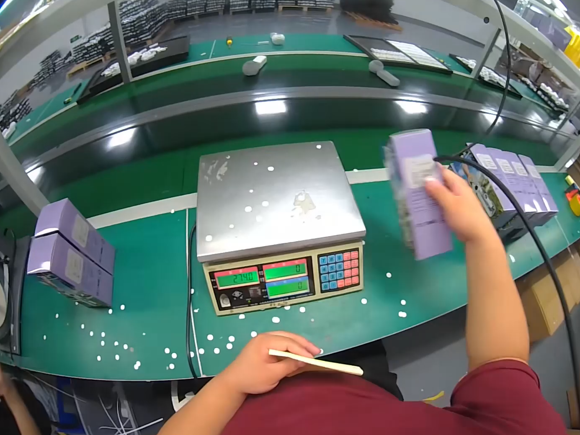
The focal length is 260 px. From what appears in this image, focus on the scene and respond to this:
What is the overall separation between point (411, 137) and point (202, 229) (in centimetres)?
35.4

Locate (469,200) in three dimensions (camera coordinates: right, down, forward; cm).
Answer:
(25.8, -2.8, 30.8)

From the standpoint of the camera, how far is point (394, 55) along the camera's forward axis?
3.492ft

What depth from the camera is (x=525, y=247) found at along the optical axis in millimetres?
511

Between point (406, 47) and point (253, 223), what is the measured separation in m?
1.465

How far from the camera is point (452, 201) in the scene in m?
0.314

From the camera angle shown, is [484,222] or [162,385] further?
[162,385]

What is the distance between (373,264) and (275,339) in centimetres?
25.5

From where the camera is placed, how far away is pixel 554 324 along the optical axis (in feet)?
1.953

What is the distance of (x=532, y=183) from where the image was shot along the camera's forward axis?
42.9 centimetres

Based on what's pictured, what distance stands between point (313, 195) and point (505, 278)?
0.348 meters

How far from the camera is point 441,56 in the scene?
1260mm

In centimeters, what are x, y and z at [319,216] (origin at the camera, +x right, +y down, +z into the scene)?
(4.9, -0.2, 42.4)

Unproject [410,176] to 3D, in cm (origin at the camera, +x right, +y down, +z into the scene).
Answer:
(17.5, -6.3, 34.8)

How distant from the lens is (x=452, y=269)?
483 mm

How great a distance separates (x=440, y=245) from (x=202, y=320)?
42.4cm

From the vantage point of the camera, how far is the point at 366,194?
576 mm

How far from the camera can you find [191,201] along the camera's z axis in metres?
0.541

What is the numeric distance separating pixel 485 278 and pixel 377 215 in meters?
0.288
